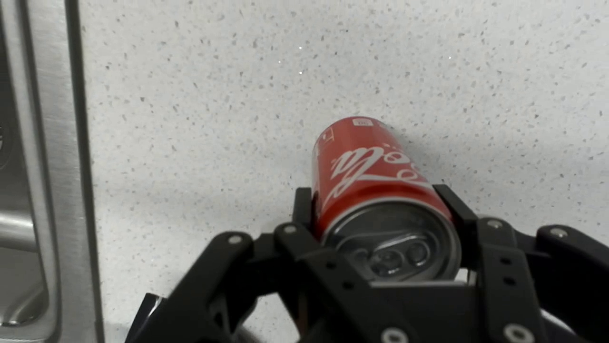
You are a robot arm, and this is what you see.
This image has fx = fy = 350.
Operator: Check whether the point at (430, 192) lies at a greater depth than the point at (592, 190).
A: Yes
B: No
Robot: B: No
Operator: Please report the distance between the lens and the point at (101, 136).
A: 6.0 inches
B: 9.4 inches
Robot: B: 9.4 inches
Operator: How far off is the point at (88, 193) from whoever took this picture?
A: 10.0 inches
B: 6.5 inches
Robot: A: 10.0 inches
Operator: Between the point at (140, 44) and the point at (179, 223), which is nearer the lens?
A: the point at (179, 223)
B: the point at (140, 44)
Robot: B: the point at (140, 44)
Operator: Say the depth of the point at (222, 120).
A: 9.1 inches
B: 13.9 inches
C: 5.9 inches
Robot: A: 9.1 inches
